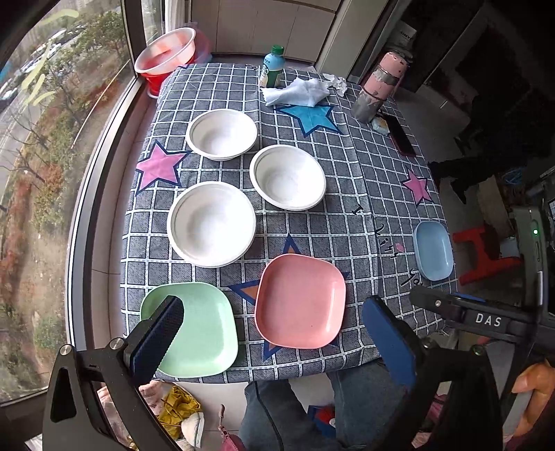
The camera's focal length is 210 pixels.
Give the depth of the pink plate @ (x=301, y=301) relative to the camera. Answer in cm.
34.6 cm

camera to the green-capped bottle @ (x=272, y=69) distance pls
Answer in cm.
41.1 cm

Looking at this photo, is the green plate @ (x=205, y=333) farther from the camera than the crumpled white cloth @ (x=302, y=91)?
No

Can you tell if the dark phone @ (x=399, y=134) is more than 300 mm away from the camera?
Yes

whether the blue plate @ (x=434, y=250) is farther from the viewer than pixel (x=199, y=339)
Yes

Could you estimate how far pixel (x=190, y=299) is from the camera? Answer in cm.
30.7 cm

